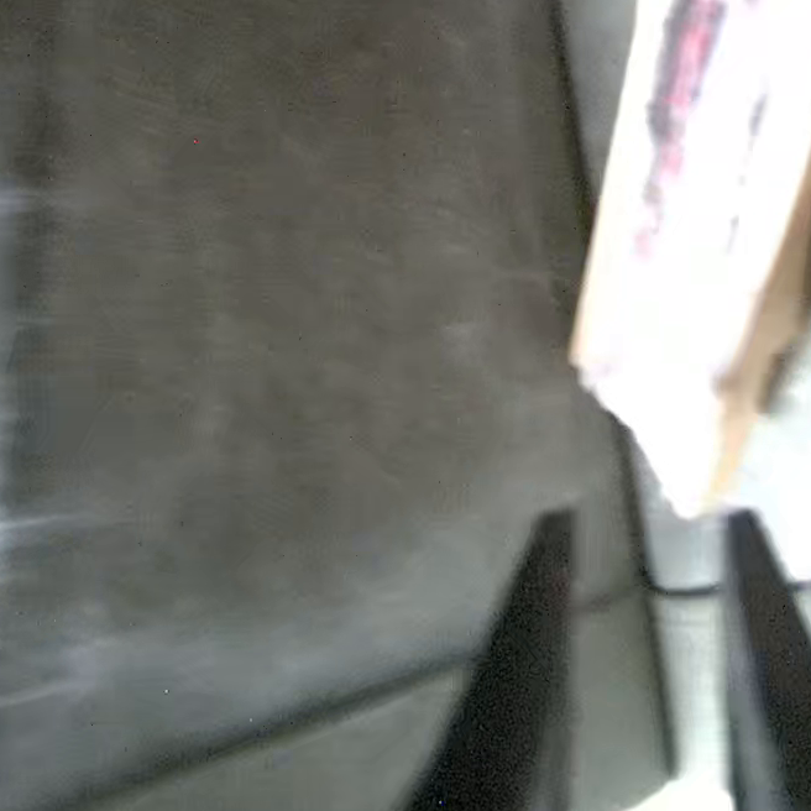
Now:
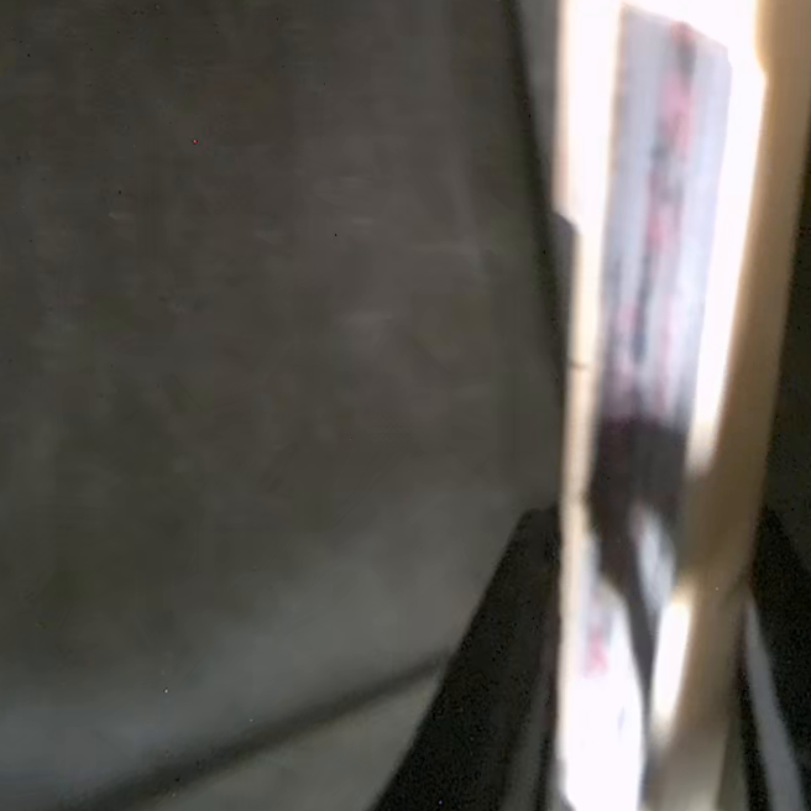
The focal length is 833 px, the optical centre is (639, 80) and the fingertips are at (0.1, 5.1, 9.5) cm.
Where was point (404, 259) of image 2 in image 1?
[489, 281]
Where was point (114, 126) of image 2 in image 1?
[257, 161]
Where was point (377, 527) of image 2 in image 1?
[476, 507]
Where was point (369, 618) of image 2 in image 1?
[471, 586]
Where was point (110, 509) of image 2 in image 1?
[267, 476]
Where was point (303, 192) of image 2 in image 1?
[406, 222]
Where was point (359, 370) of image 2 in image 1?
[455, 372]
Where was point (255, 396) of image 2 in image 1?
[374, 390]
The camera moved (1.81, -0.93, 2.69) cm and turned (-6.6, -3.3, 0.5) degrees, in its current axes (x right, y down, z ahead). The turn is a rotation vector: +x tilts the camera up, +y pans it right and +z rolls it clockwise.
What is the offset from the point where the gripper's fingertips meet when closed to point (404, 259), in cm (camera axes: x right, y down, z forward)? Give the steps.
Same point in image 1: (489, 281)
Lens distortion: small
Without the rotation = (489, 281) rotated by (6.6, 3.3, -0.5) degrees = (542, 182)
Shift in x = 542 - 404 = 138 px
Pixels from centre = 542 - 639 = -97 px
Depth = (focal length * move right - pixels from centre * move ahead) / shift = (833 * 1.81 - (-97) * 2.69) / 138 = (1507.73 - (-260.93)) / 138 = 1768.66 / 138 = 12.8 cm
Right of the camera ~ -3.6 cm
Down from the camera ~ 2.6 cm
From the fingertips = (right, down, depth) - fingertips = (-3.6, 2.6, 12.8) - (0.1, 5.1, 9.5) = (-3.7, -2.5, 3.3) cm
Would the fingertips close on that exact spot? no
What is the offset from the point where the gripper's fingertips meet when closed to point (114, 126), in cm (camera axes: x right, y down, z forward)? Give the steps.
Same point in image 1: (257, 161)
Lens distortion: small
Without the rotation = (257, 161) rotated by (6.6, 3.3, -0.5) degrees = (316, 67)
Shift in x = 316 - 114 = 202 px
Pixels from centre = 316 - 639 = -323 px
Depth = (focal length * move right - pixels from centre * move ahead) / shift = (833 * 1.81 - (-323) * 2.69) / 202 = (1507.73 - (-868.87)) / 202 = 2376.6 / 202 = 11.8 cm
Right of the camera = (x - centre x) * depth / focal length = (114 - 639) * 11.8 / 833 = -7.4 cm
Down from the camera = (y - centre y) * depth / focal length = (126 - 80) * 11.8 / 833 = 0.7 cm
From the fingertips = (right, down, depth) - fingertips = (-7.4, 0.7, 11.8) - (0.1, 5.1, 9.5) = (-7.5, -4.4, 2.3) cm
Would the fingertips close on that exact spot? no
